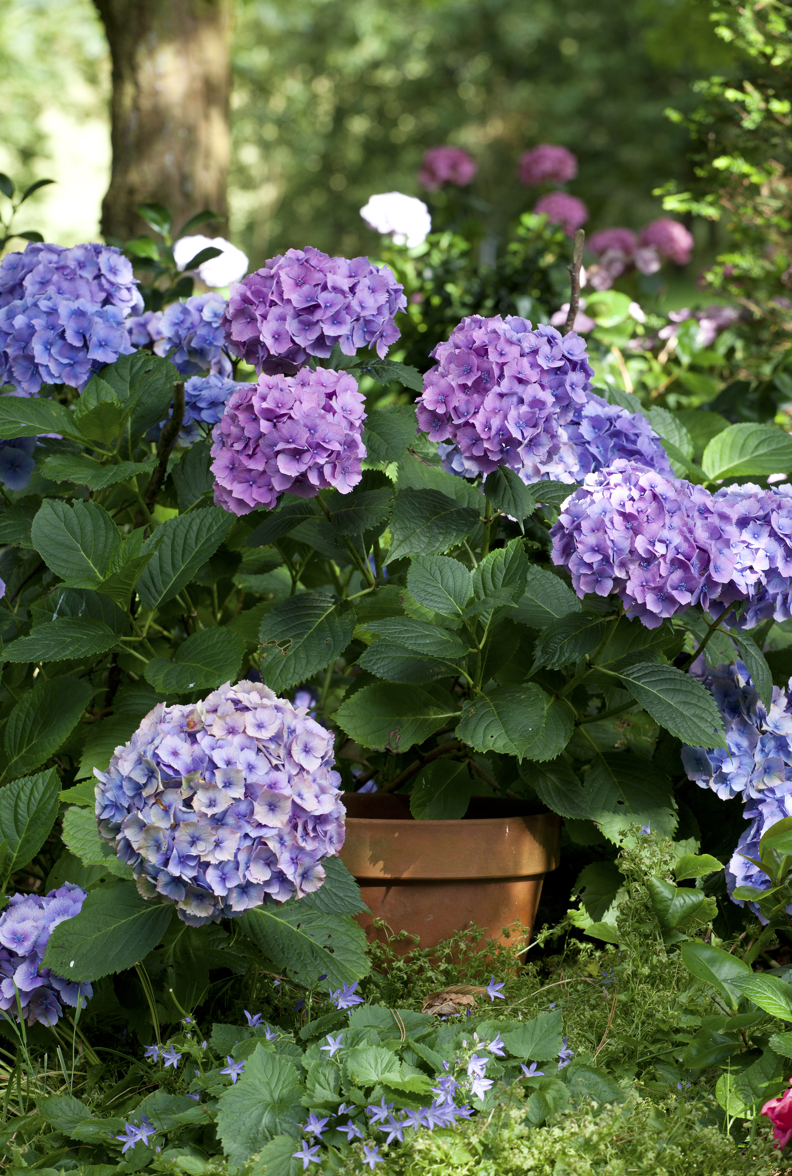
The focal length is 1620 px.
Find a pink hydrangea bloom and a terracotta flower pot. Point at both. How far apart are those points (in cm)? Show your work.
Pink hydrangea bloom: pixel (288, 439), depth ≈ 127.5 cm
Terracotta flower pot: pixel (449, 866), depth ≈ 134.6 cm
Gap across the image ≈ 37.1 cm
Depth gap = 134.6 - 127.5 = 7.1 cm
Total distance = √(gap across the image² + depth gap²) = √(37.1² + 7.1²) = 37.8 cm
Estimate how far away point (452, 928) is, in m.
1.370
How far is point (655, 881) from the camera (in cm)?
125.4
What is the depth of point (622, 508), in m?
1.260
